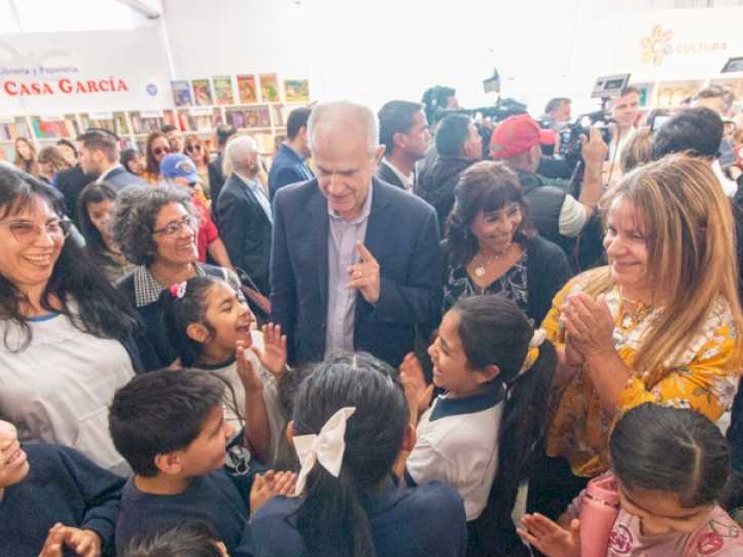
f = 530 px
the video camera near <592, 118> depth (from camera): 89.1 inches.
depth reading for the pink water bottle near <597, 520>: 33.3 inches.
farther object (the dark-framed eyeglasses near <36, 229> | the white hair bow near <322, 447>): The dark-framed eyeglasses.
closest between pixel <420, 303> and pixel <14, 543>: Pixel <14, 543>.
measured distance the pink water bottle near <597, 520> to the white hair bow near <322, 447>: 19.3 inches.
the dark-framed eyeglasses near <36, 229> to the video camera near <592, 118> dist: 85.0 inches.
closer to camera (pixel <458, 429> vs pixel <263, 439>): Pixel <458, 429>.
